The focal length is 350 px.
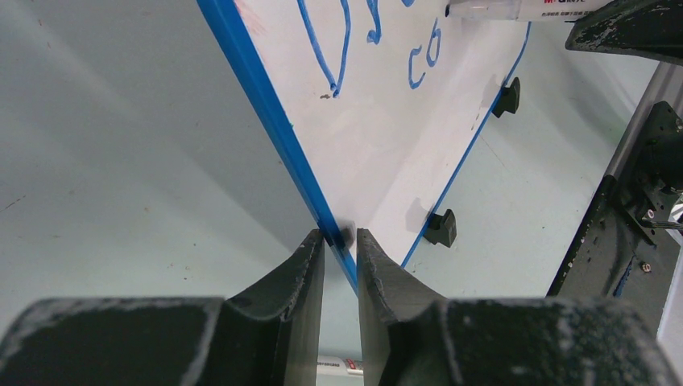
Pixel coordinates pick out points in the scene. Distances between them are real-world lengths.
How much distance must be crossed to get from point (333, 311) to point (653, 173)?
1.325ft

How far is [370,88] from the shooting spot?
0.412 feet

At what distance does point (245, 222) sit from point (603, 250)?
1.127ft

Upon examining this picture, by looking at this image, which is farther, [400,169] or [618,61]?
[618,61]

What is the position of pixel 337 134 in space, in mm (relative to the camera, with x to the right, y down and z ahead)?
(-2, -20, 118)

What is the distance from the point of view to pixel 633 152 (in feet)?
1.300

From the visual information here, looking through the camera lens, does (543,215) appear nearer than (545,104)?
Yes

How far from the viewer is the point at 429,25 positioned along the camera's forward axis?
149mm

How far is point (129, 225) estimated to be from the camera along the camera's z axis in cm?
19.4

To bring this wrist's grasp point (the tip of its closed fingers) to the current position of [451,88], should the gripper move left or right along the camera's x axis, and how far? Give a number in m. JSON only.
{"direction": "right", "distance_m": 0.063}

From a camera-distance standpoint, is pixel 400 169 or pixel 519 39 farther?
pixel 519 39

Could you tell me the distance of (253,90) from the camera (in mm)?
83

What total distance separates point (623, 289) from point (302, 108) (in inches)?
15.30

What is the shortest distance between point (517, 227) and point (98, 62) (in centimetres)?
33.6

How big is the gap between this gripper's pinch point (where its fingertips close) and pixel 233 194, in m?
0.100

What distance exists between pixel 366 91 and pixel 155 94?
0.158 metres

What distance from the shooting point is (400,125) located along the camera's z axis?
15.7cm

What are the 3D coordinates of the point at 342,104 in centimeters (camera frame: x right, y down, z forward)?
(0.0, -2.9, 11.4)

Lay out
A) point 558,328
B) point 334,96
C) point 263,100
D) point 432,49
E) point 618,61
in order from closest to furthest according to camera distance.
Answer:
1. point 558,328
2. point 263,100
3. point 334,96
4. point 432,49
5. point 618,61

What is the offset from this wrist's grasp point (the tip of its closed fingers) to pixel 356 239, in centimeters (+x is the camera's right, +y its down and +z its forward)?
(0.7, 0.2, 0.7)

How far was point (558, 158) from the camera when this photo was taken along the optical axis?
1.147 ft

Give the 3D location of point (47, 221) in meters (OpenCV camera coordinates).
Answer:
(-0.155, 0.015, 0.180)

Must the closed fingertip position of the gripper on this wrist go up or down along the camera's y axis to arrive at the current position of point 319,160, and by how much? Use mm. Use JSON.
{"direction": "up", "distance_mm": 30}

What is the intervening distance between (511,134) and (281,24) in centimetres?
30.5

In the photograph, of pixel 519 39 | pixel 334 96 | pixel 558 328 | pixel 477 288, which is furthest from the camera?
pixel 519 39

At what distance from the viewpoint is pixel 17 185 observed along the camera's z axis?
179mm

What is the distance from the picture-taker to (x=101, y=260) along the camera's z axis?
0.185 m
